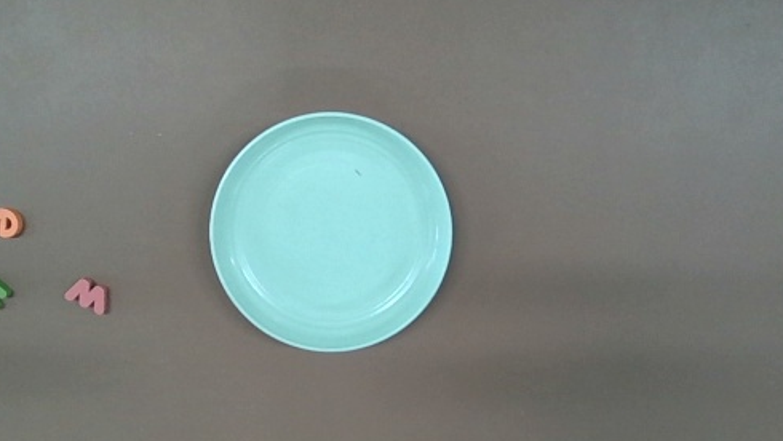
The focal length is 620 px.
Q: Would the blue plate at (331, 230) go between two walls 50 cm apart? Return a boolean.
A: True
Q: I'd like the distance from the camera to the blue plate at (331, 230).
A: Approx. 0.526 m
